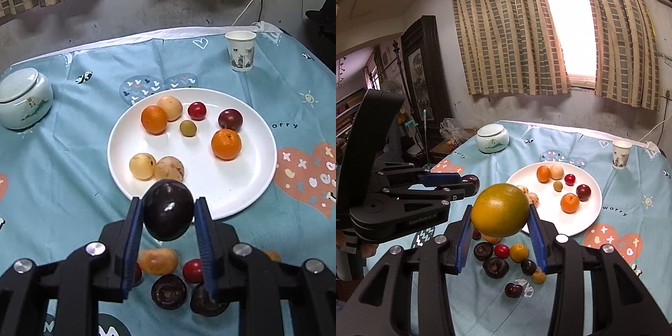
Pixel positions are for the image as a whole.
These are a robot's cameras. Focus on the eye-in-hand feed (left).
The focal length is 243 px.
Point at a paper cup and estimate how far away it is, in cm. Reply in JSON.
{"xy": [241, 50], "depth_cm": 48.5}
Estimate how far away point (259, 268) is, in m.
0.067
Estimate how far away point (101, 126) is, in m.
0.427
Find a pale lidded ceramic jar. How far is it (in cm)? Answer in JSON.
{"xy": [23, 99], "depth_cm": 39.5}
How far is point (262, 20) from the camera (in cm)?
111.3
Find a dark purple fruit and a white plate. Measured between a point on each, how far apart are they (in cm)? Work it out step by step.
Dark purple fruit: at (168, 213), depth ≈ 11.5 cm
White plate: at (247, 184), depth ≈ 33.2 cm
Difference in the image plane ≈ 11.7 cm
Depth difference = 33.2 - 11.5 = 21.7 cm
Straight-line distance = sqrt(difference in the image plane^2 + depth difference^2) = sqrt(11.7^2 + 21.7^2) = 24.7 cm
